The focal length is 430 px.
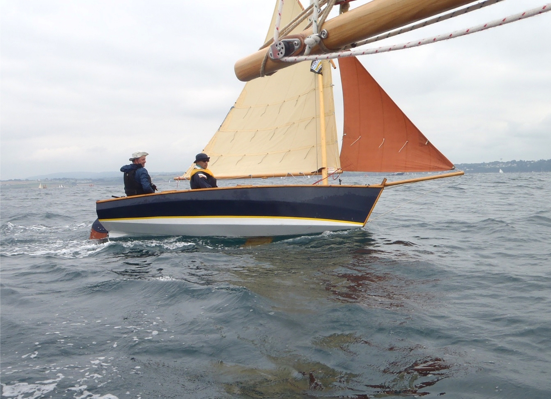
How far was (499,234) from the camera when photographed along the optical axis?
381 inches

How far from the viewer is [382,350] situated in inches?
154

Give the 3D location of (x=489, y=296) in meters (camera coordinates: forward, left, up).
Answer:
(5.36, -2.64, -1.19)

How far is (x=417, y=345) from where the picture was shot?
4012 mm

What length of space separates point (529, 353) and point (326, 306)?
2062 mm

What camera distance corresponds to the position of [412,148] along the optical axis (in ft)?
30.3

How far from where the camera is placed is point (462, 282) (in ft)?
19.7

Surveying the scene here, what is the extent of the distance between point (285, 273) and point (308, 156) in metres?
4.66

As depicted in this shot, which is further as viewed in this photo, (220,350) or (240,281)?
(240,281)

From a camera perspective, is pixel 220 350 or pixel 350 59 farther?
pixel 350 59

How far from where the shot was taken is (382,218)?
13914mm

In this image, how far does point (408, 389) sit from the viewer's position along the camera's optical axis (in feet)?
10.6

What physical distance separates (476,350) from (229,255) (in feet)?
17.3

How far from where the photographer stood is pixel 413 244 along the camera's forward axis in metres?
9.06

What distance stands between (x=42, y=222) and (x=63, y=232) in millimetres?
3551

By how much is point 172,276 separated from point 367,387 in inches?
166

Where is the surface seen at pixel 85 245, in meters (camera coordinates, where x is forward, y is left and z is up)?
(10.55, 4.62, -1.11)

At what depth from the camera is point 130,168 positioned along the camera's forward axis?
34.5 ft

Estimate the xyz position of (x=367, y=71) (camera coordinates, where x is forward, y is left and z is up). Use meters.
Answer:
(9.40, -1.98, 2.77)

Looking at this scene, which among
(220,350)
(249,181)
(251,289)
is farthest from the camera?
(249,181)

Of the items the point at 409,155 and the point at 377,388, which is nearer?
the point at 377,388

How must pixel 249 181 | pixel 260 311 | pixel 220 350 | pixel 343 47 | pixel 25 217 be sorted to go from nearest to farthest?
1. pixel 343 47
2. pixel 220 350
3. pixel 260 311
4. pixel 249 181
5. pixel 25 217

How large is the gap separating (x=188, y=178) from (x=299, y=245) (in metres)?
4.49
